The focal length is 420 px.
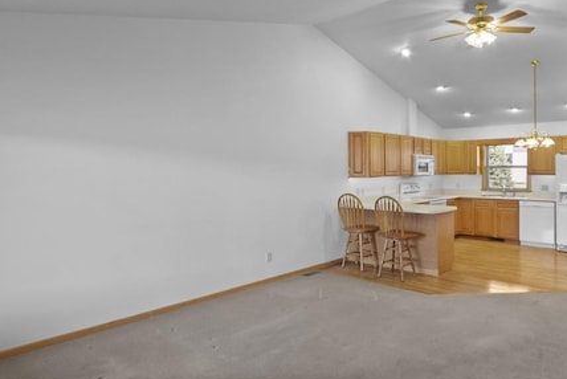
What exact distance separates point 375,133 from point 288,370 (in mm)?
4027

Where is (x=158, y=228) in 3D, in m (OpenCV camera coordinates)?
(-1.18, 0.36, 4.15)

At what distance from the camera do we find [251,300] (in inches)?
177

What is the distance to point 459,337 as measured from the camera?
3.35 meters

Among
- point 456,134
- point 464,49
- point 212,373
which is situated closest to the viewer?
point 212,373

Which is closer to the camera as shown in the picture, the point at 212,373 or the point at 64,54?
the point at 212,373

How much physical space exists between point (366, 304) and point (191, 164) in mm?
2262

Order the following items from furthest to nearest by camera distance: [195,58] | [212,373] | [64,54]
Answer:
[195,58]
[64,54]
[212,373]

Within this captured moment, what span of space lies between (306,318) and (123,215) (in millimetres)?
1901

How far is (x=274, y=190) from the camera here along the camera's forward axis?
512 cm

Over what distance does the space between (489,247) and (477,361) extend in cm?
453

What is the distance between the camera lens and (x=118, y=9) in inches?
140

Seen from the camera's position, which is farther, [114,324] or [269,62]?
[269,62]

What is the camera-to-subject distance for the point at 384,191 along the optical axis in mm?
6776

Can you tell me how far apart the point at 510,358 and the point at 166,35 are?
4043 millimetres

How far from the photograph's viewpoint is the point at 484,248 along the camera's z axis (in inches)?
269

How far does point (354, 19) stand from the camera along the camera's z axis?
5.01m

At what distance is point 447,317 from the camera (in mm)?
3791

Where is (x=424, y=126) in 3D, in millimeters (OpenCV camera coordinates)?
(2830, -1263, 8097)

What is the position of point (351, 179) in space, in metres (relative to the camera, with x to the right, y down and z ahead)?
(1.03, -0.16, 6.16)

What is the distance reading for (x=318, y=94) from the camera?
5598 mm

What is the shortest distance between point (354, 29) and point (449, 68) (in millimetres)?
1578

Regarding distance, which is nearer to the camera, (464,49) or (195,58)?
(195,58)
